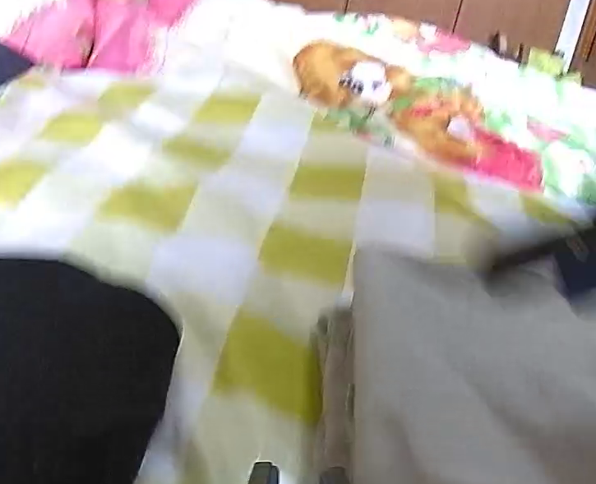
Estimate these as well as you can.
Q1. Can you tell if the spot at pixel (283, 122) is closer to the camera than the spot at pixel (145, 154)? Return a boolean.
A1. False

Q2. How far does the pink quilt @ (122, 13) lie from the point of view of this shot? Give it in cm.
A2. Approximately 79.1 cm.

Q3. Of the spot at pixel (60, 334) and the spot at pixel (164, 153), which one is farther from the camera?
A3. The spot at pixel (164, 153).

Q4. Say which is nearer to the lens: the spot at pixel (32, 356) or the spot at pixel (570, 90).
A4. The spot at pixel (32, 356).

